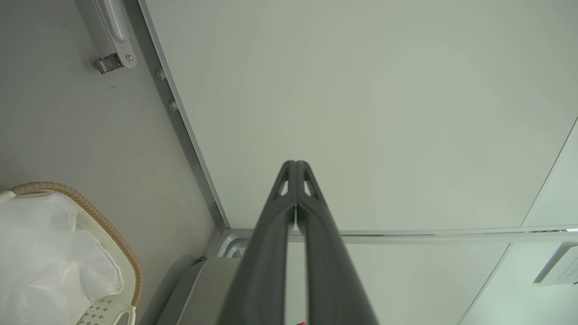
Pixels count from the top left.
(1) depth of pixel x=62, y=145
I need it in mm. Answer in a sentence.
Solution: The camera sees pixel x=62, y=145 at a depth of 413 mm.
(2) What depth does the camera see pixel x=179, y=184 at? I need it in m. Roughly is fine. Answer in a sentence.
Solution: The camera sees pixel x=179, y=184 at a depth of 0.76 m.
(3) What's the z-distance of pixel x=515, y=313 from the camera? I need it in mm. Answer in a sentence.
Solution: From where the picture was taken, pixel x=515, y=313 is about 1111 mm away.
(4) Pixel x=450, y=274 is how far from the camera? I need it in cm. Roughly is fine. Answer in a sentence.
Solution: The z-distance from the camera to pixel x=450, y=274 is 96 cm.
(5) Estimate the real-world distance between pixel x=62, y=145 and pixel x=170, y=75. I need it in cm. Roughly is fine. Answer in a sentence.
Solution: Measured in 3D, the distance from pixel x=62, y=145 to pixel x=170, y=75 is 31 cm.
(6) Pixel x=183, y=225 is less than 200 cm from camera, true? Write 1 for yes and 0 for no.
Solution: 1
